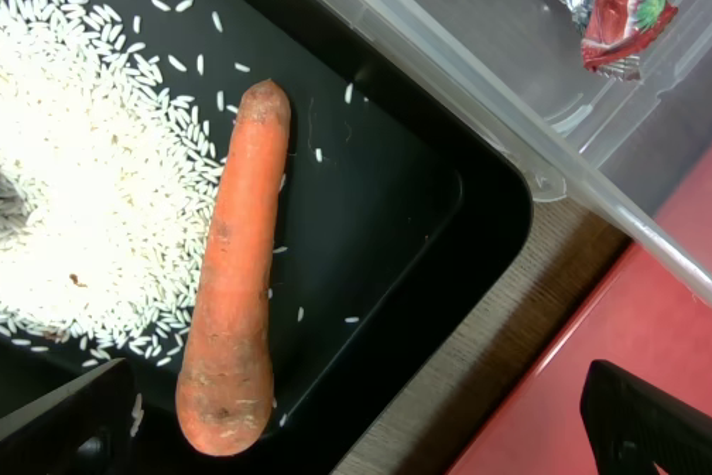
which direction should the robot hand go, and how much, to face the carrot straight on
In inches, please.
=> left: 2.0 / down: 2.4
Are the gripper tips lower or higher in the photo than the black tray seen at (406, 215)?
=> lower
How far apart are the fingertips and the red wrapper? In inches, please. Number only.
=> 6.1
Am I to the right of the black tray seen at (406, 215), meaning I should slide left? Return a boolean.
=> false
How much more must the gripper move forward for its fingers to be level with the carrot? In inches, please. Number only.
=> 2.1
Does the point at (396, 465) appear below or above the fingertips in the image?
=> below
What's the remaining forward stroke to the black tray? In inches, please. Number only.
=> 4.2
